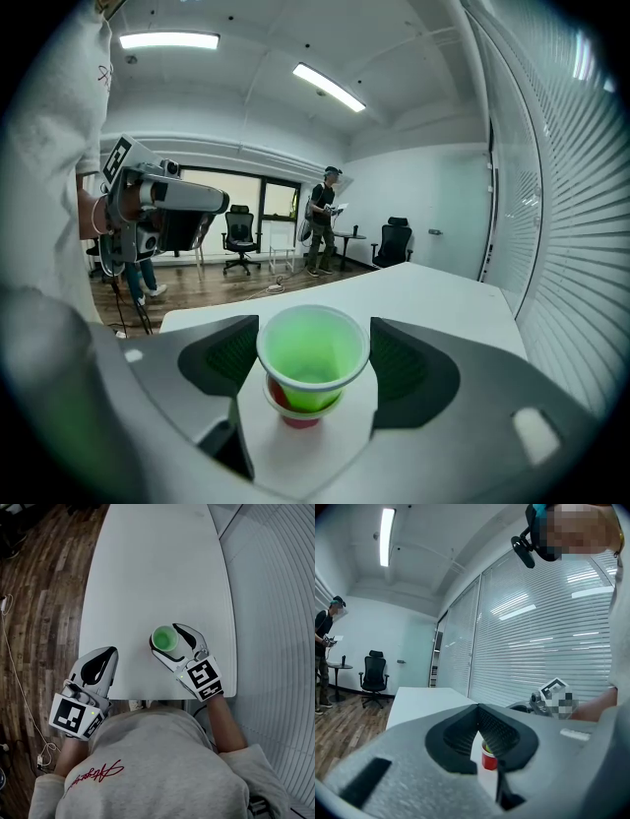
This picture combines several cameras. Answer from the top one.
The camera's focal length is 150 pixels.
Operator: If I'm looking through this camera, how far away is the point at (395, 243)?
A) 253 cm B) 136 cm
Robot: A)
Operator: From this vantage point, how far off is the point at (354, 121)?
A) 664 cm B) 444 cm C) 995 cm D) 297 cm
Robot: D)
Operator: Camera-to-point at (281, 249) range?
A) 178 cm B) 387 cm C) 262 cm D) 121 cm
Robot: C)
Operator: From this vantage point, how far off is the point at (280, 220)?
A) 2082 cm B) 650 cm C) 363 cm D) 1163 cm
Robot: C)
Operator: How distant is the point at (280, 220) from the point at (262, 259)?
A) 106 cm B) 684 cm C) 367 cm D) 197 cm
Robot: A)
Operator: What distance is the point at (262, 259) from the camera at?
A) 930 cm B) 336 cm C) 559 cm
Robot: B)
